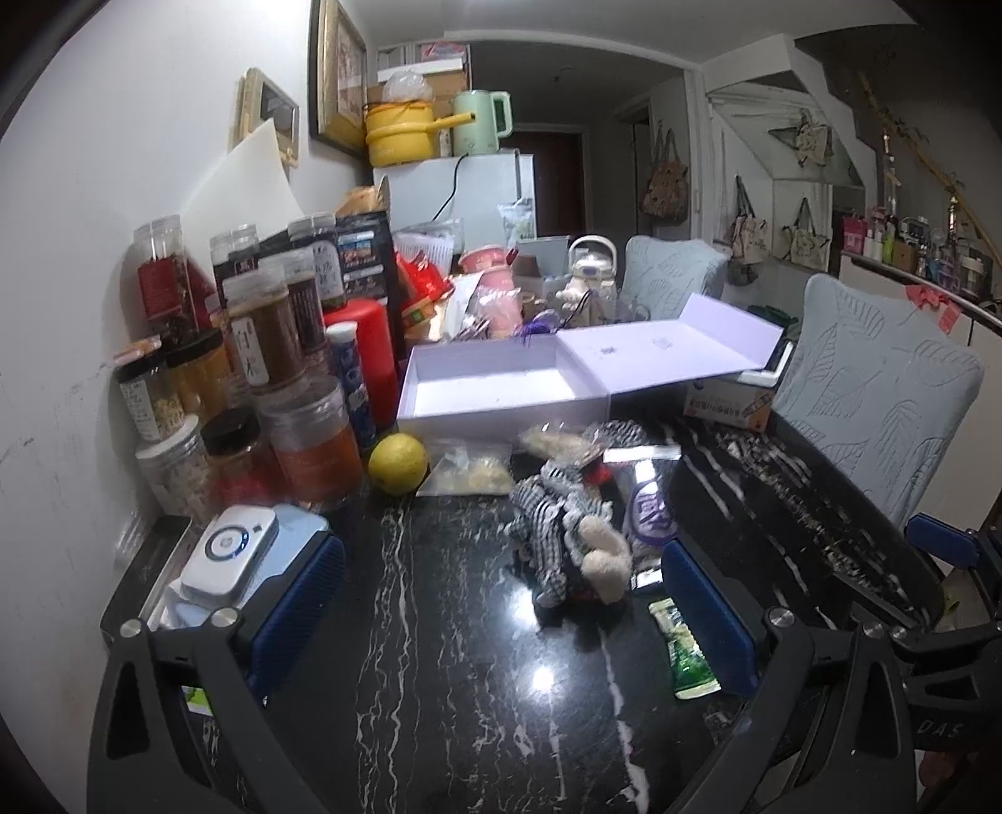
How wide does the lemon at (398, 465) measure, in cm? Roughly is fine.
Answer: Roughly 5 centimetres.
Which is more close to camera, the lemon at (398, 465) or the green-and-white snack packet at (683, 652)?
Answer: The green-and-white snack packet.
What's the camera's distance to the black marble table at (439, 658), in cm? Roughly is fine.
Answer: Roughly 21 centimetres.
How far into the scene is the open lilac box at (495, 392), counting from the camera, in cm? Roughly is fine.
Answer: Roughly 53 centimetres.
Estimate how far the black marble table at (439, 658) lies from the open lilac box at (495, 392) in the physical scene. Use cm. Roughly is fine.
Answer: Roughly 38 centimetres.
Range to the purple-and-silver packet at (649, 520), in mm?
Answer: Roughly 260 millimetres.
